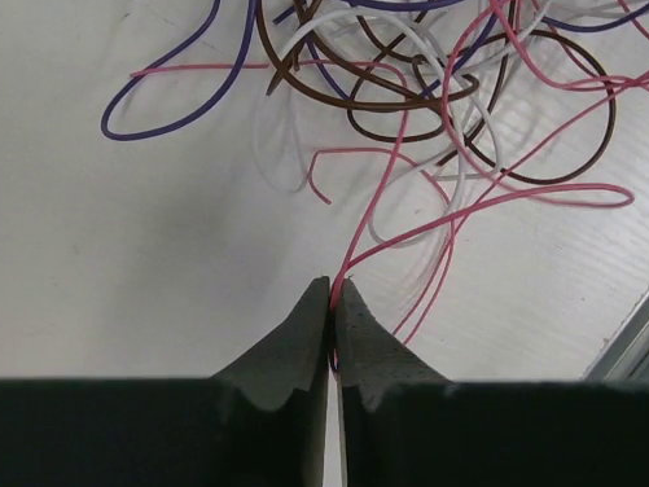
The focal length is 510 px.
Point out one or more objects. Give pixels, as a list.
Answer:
- pink cable (372, 206)

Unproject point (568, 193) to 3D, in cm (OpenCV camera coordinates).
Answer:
(9.2, -1.9, 18.9)

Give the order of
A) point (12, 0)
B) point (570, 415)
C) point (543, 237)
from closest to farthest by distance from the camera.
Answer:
point (570, 415), point (12, 0), point (543, 237)

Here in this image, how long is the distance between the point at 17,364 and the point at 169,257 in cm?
7.7

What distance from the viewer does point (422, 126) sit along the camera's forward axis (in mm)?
179

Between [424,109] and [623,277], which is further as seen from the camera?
[623,277]

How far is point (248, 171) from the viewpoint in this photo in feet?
0.595

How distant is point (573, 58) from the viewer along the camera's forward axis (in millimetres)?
173

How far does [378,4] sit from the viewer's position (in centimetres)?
15.7

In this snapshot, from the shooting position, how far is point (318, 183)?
0.184 m

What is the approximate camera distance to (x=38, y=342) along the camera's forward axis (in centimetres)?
20.0

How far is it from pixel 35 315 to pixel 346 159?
0.132 meters

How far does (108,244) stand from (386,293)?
0.348ft

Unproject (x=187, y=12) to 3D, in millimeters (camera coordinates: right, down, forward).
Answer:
(-45, -75, 164)

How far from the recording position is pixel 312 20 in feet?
0.494

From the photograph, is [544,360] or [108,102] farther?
[544,360]

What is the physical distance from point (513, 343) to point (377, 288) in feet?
0.210

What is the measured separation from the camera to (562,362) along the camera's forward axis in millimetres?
214
